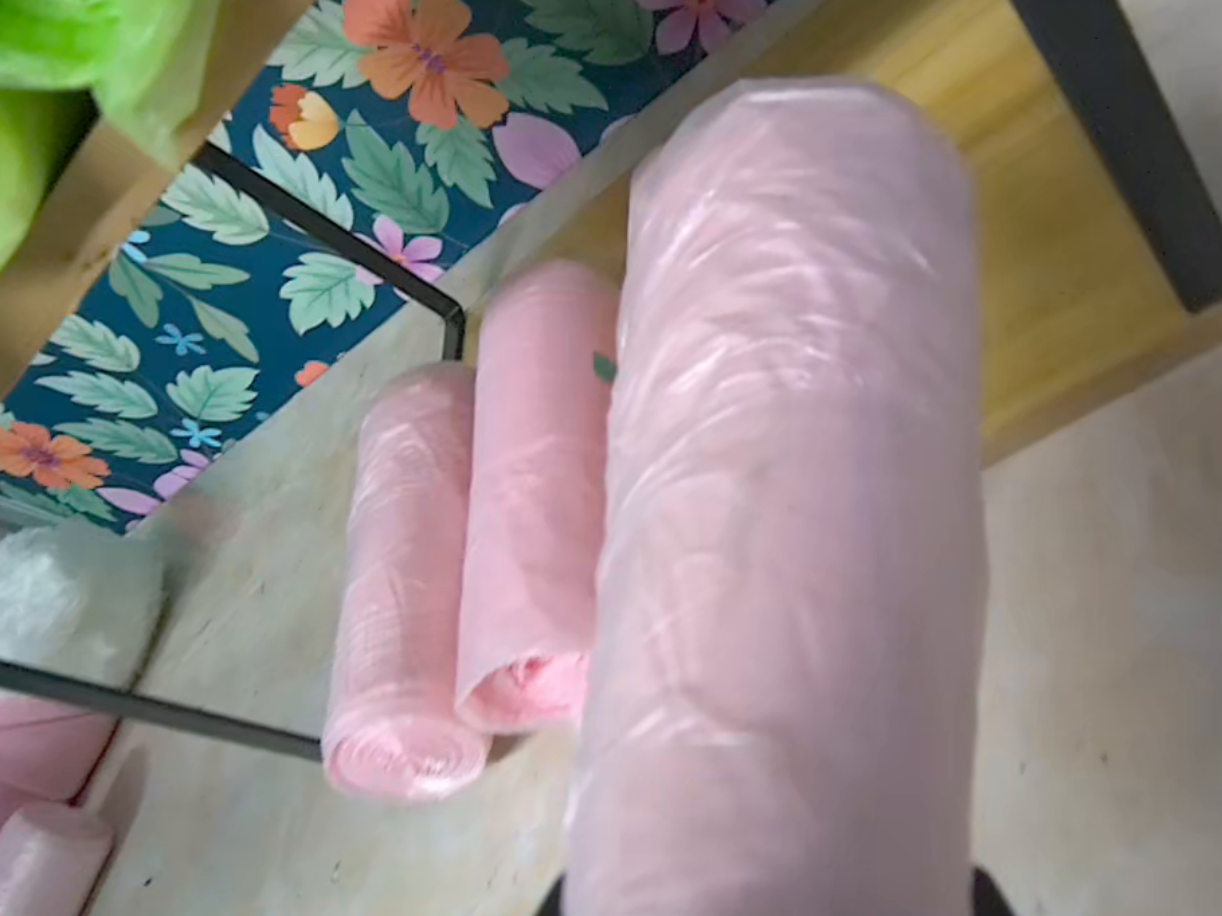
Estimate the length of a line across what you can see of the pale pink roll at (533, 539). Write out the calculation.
Physical span ~ 13.5 cm
Opposite edges: (519, 730), (554, 263)
Span in pixels = sqrt((554 - 519)**2 + (730 - 263)**2) = 468 px
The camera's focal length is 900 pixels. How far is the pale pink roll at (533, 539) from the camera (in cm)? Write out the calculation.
Depth = focal length * physical span / span in pixels = 900 * 13.5 / 468 = 26.0 cm
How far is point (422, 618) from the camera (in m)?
0.265
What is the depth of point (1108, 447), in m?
0.201
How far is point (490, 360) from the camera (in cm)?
28.8
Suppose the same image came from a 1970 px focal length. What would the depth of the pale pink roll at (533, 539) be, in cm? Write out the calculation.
Depth = focal length * physical span / span in pixels = 1970 * 13.5 / 468 = 56.8 cm
